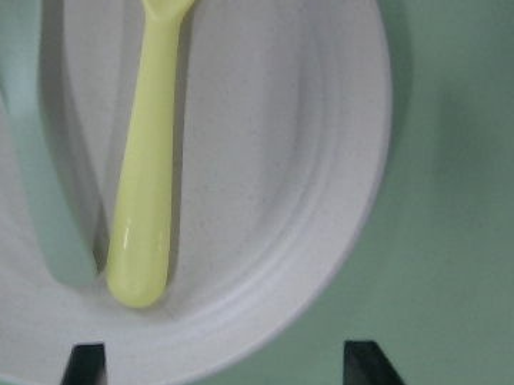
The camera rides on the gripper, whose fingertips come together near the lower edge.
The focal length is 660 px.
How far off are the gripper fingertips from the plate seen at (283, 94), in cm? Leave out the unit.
11.1
